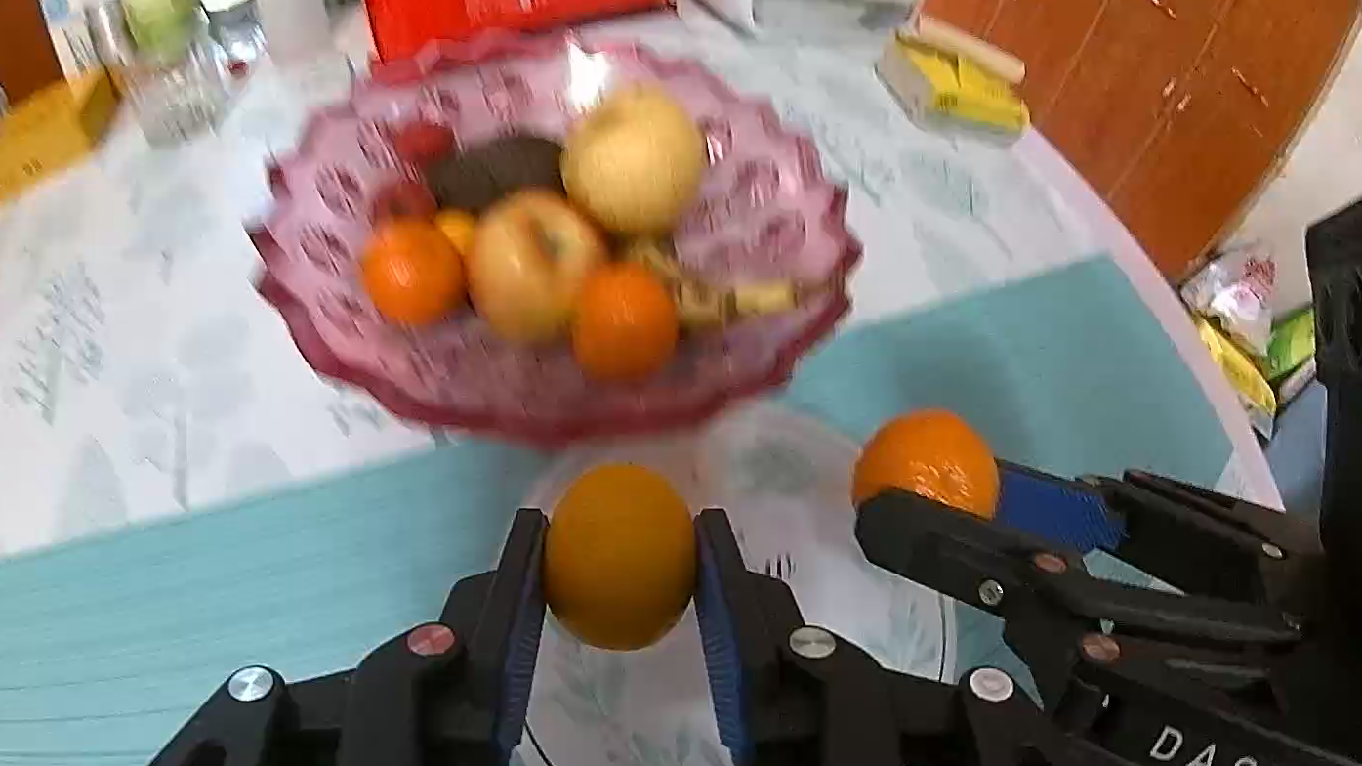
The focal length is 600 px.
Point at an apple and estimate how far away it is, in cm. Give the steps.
Location: (535, 250)
Edge pixels: (492, 329), (565, 200)
Size in pixels = sqrt((565 - 492)**2 + (329 - 200)**2) = 148 px
True size ~ 6.4 cm
Distance from the camera = focal length * true size / size in pixels = 600 * 6.4 / 148 = 25.9 cm
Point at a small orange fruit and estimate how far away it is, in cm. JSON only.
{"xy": [926, 453], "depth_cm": 12.9}
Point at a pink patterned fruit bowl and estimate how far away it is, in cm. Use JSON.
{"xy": [768, 215], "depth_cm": 29.3}
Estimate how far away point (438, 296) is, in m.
0.240
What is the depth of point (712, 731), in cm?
19.8
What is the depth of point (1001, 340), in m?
0.329
